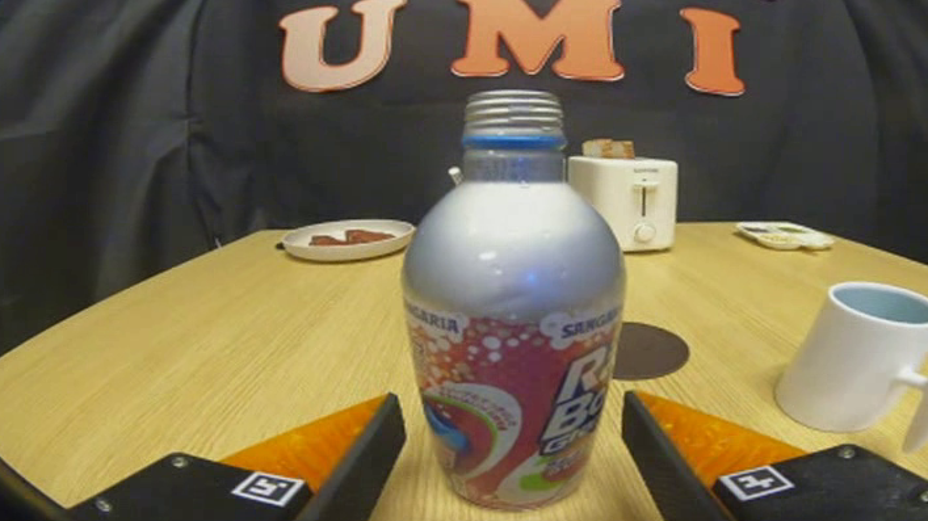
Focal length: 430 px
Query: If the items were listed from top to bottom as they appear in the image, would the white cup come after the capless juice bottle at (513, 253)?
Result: yes
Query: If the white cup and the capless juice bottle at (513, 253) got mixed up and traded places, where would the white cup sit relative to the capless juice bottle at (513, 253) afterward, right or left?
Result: left
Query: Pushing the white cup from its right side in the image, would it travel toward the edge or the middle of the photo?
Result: the middle
